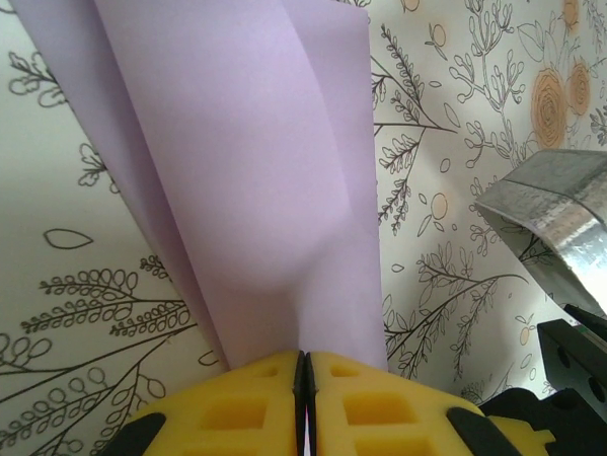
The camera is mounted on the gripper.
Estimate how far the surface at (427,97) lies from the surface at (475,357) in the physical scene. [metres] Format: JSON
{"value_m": 0.098}
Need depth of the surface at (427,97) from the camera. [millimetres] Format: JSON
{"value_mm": 124}
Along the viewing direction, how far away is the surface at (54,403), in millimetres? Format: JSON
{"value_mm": 65}
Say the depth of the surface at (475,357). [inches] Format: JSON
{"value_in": 5.9}
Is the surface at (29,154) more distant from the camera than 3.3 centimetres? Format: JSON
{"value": true}
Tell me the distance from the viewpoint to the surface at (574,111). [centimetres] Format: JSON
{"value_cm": 20.0}
